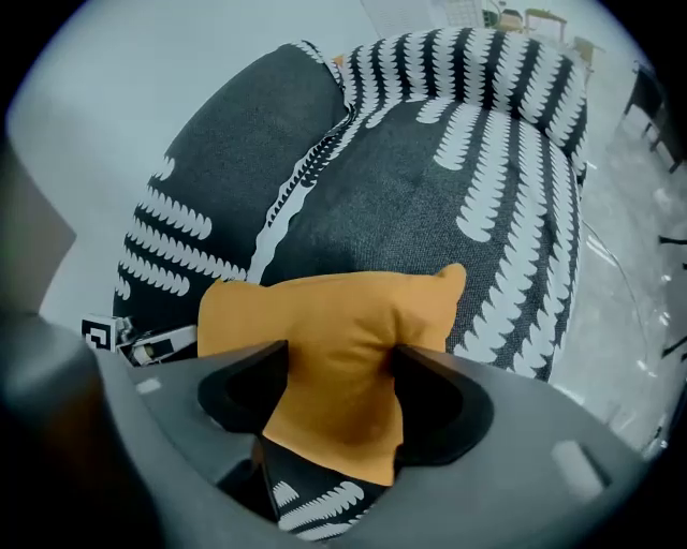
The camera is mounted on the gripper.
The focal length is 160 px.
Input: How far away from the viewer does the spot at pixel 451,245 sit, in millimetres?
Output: 165
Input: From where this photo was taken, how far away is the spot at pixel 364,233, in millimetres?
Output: 227
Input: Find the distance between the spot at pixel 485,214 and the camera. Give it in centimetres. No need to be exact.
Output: 16
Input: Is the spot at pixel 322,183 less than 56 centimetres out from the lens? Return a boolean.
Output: True
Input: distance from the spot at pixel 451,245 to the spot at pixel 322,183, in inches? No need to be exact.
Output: 11
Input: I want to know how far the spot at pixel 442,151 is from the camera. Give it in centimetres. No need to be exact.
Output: 20
